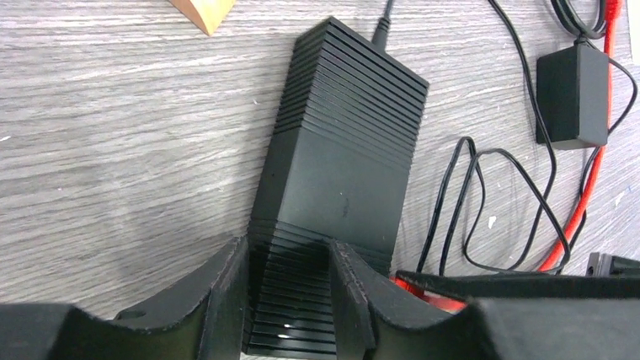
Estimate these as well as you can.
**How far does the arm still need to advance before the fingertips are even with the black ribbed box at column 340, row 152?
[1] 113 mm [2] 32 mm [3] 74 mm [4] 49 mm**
[2] 32 mm

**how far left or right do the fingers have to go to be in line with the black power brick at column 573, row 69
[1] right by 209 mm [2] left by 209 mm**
[1] right by 209 mm

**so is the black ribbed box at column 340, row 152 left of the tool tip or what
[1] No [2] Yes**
[1] No

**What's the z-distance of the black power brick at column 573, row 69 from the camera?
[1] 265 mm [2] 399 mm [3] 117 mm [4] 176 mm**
[1] 265 mm

